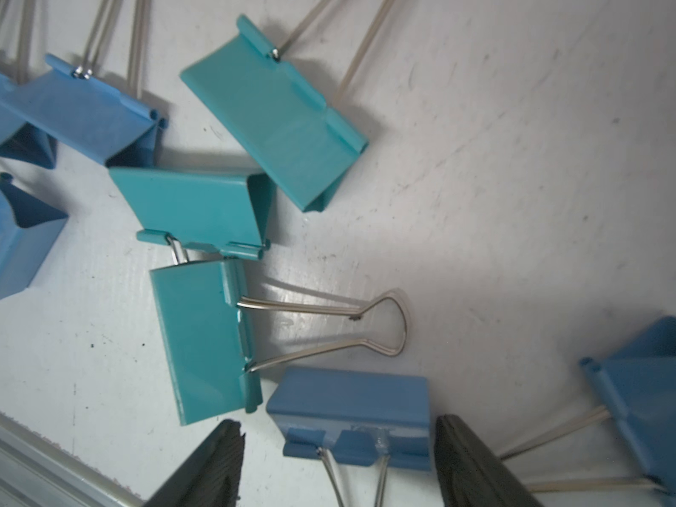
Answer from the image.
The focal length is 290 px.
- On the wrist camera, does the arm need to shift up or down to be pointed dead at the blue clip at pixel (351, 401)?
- Up
